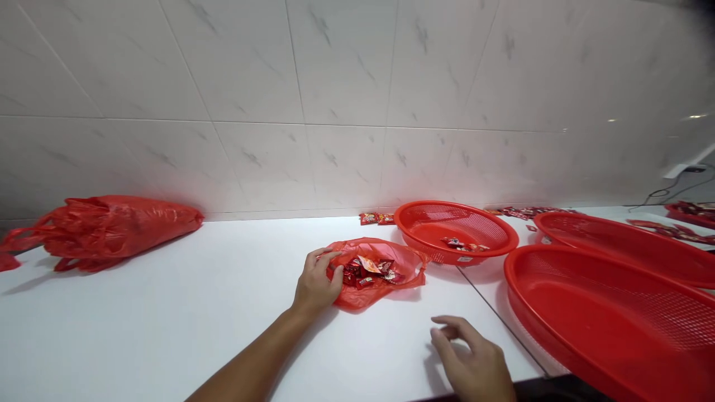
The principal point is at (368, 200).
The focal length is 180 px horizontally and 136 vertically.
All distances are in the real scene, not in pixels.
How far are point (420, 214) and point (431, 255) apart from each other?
0.290 metres

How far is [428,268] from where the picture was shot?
19.61 inches

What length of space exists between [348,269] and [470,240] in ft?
1.426

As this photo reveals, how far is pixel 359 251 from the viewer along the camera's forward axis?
529 millimetres

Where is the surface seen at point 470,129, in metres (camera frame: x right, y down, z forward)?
(0.355, -0.329, 0.615)

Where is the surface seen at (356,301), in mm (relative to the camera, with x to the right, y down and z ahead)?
(-25, 277, 364)

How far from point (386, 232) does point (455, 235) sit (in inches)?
9.82

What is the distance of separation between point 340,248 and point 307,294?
142mm

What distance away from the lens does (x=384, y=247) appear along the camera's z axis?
0.523 m

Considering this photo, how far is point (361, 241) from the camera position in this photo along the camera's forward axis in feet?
1.554

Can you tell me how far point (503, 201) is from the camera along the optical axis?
0.882 metres

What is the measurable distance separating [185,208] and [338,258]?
0.577 meters

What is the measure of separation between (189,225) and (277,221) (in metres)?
0.279

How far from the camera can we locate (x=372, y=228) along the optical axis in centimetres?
69.2

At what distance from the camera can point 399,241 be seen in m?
0.602

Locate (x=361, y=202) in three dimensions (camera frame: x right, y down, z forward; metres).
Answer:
(-0.029, 0.007, 0.734)

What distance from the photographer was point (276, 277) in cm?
53.7

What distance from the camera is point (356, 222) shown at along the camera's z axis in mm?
725
